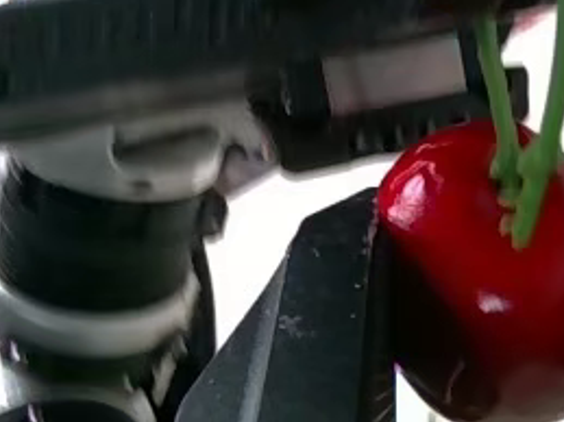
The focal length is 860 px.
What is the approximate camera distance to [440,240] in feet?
0.255

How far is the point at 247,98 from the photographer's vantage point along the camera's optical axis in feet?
0.381

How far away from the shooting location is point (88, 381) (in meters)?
0.270

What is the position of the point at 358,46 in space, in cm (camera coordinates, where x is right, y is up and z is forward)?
(1.0, 2.1, 11.0)

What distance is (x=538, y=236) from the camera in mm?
76

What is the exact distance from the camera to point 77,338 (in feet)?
0.851

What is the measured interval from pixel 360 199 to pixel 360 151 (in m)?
0.040

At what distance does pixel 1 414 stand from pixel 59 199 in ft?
0.218

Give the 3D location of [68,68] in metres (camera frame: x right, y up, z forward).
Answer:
(-0.026, 0.018, 0.110)

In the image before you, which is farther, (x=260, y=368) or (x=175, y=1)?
(x=175, y=1)

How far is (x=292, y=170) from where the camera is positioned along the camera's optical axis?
0.404 feet

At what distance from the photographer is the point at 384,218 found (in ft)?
0.270

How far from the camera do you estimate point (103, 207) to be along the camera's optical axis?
24.2cm

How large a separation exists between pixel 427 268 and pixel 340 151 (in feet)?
0.156

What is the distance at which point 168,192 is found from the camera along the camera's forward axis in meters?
0.245

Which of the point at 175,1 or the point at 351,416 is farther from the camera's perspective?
the point at 175,1

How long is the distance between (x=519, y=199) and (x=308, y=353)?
25mm

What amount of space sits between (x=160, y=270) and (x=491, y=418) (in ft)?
0.611

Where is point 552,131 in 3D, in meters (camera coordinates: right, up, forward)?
(0.025, 0.007, 0.076)
